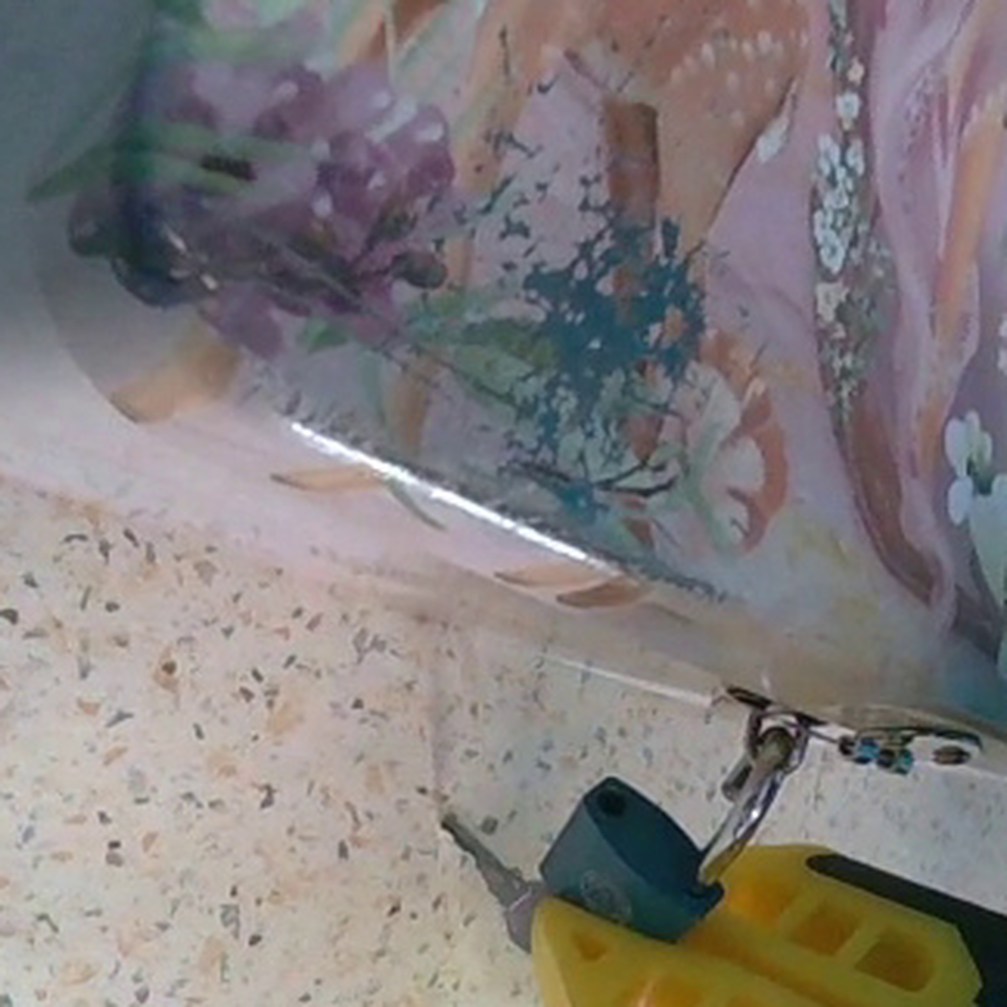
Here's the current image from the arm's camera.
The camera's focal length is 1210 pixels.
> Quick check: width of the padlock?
2.4 cm
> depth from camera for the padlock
18.2 cm
